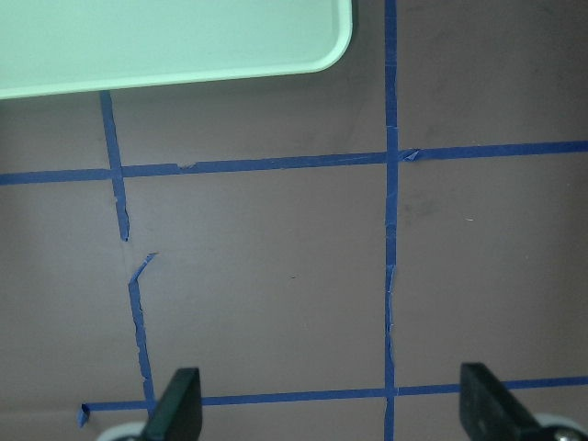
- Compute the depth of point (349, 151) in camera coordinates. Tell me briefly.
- In this image, the depth of point (349, 151) is roughly 0.372 m.
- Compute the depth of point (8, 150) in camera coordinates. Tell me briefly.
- In this image, the depth of point (8, 150) is roughly 0.368 m.
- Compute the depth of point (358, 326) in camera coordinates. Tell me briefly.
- In this image, the depth of point (358, 326) is roughly 0.415 m.
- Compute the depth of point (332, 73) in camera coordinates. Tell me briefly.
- In this image, the depth of point (332, 73) is roughly 0.356 m.
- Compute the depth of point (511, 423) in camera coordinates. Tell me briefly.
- In this image, the depth of point (511, 423) is roughly 0.111 m.
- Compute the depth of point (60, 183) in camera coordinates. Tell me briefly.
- In this image, the depth of point (60, 183) is roughly 0.376 m.
